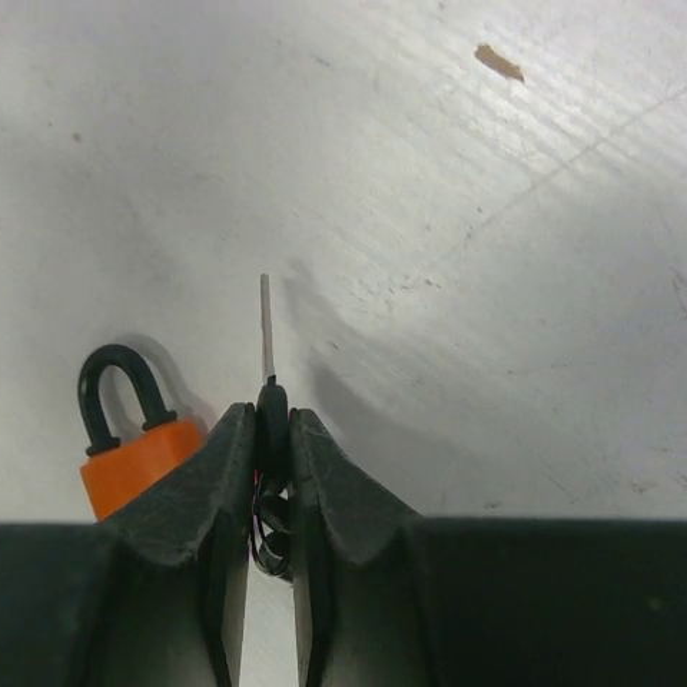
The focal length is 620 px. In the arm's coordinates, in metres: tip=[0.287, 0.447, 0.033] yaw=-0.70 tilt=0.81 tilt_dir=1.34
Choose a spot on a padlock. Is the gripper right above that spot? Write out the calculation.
Padlock: pixel (125, 465)
Spot straight below the gripper: (311, 394)
Offset right in the image: about -0.050 m
Offset up in the image: about -0.023 m
Image right, in the arm's axes = (cos(yaw), sin(yaw)) = (cos(-0.70), sin(-0.70)) = (0.765, -0.644)
Image up, in the arm's axes = (-sin(yaw), cos(yaw)) = (0.644, 0.765)
Move = offset right * image right + offset up * image up = -0.050 * (0.765, -0.644) + (-0.023) * (0.644, 0.765) = (-0.053, 0.015) m
Goal = tip + move = (0.287, 0.447) + (-0.053, 0.015) = (0.234, 0.462) m
Length of the move = sqrt((-0.053)^2 + 0.015^2) = 0.055 m
Lined up (within 0.02 m)? 0.055 >= 0.02, so no
